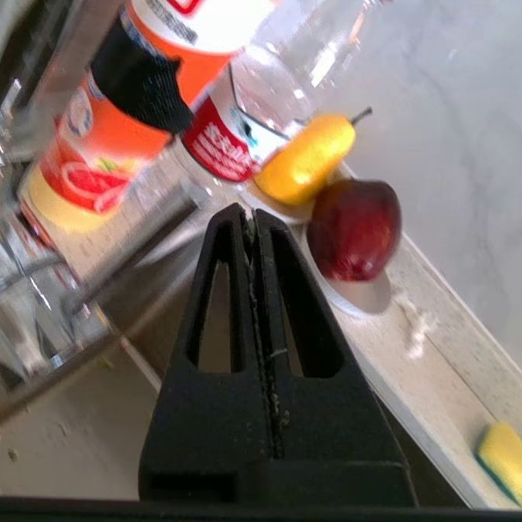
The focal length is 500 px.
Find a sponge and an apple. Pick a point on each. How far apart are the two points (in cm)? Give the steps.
Sponge: pixel (516, 460), depth: about 39.9 cm
Apple: pixel (354, 229), depth: about 39.0 cm
Gap in the image plane: about 23.2 cm
Depth gap = 39.9 - 39.0 = 0.9 cm
Total distance = sqrt(gap in the image plane^2 + depth gap^2) = sqrt(23.2^2 + 0.9^2) = 23.2 cm
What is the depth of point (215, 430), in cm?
7.1
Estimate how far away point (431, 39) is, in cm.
40.0
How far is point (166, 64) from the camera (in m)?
0.207
